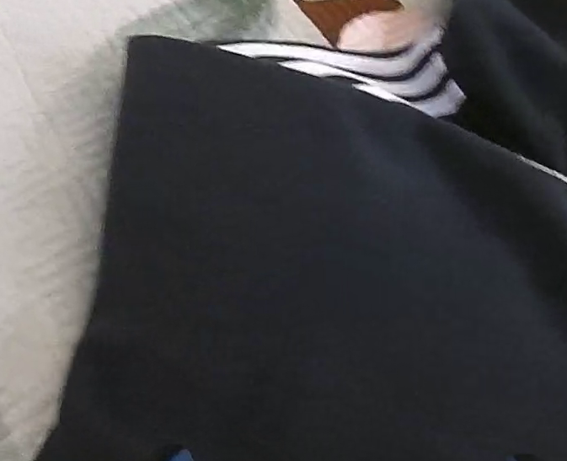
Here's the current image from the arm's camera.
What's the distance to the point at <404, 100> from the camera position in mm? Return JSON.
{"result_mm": 312}

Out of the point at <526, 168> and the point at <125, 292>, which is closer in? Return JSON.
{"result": "point at <125, 292>"}

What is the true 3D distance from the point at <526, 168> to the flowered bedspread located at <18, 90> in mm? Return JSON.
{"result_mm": 246}

